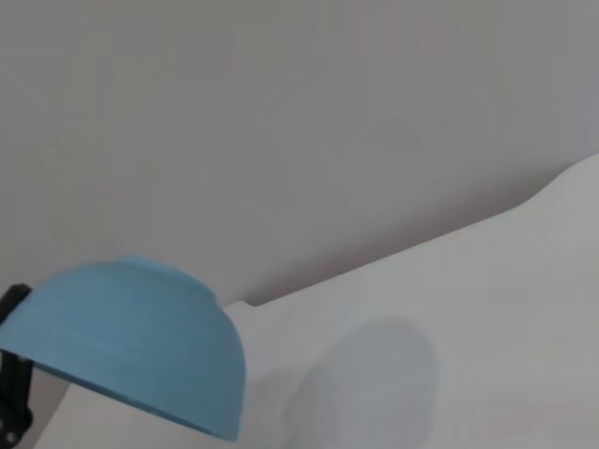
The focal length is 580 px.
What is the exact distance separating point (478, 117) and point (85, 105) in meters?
0.33

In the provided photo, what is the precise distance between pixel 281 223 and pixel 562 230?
0.862ft

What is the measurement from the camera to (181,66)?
46.5cm

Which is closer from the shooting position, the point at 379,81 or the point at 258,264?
the point at 379,81

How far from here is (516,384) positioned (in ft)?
1.20

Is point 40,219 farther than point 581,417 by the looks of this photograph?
Yes

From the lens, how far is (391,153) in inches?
19.10

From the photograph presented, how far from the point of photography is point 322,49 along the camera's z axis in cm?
42.8

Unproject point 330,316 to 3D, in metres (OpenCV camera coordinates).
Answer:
(0.029, 0.087, 0.549)

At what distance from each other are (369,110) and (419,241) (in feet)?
0.51

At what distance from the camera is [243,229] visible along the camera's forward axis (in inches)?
23.53

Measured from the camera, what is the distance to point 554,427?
33.1cm

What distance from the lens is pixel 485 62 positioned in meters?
0.41

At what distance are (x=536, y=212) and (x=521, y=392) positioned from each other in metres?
0.15

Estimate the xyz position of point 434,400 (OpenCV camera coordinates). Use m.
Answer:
(0.092, 0.121, 0.400)

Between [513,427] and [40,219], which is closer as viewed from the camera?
[513,427]

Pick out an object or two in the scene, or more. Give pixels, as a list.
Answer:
- overturned bowl (126, 340)

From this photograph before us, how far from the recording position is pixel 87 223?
0.64 m
